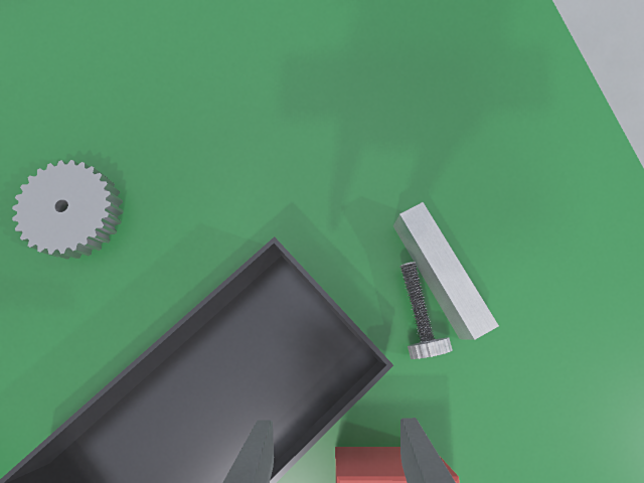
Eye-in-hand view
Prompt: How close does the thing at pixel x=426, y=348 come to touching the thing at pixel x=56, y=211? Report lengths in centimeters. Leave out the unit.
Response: 14

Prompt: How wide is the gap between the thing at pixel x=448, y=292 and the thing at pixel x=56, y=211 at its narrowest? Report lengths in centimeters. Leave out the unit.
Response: 14

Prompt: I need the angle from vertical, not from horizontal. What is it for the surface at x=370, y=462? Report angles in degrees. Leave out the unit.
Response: 0

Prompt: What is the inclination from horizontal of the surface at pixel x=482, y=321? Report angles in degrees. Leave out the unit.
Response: 0

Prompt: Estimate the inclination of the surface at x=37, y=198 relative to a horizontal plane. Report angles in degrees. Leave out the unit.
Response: 0

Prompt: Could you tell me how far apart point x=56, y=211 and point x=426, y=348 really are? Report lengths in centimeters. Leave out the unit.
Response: 19

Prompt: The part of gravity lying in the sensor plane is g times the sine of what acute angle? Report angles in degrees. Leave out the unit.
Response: 13

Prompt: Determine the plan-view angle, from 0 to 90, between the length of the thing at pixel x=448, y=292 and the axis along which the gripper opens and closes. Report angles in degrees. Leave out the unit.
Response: 63

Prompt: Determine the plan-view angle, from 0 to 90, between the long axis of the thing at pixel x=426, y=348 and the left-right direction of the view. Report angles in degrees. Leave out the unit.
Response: 78

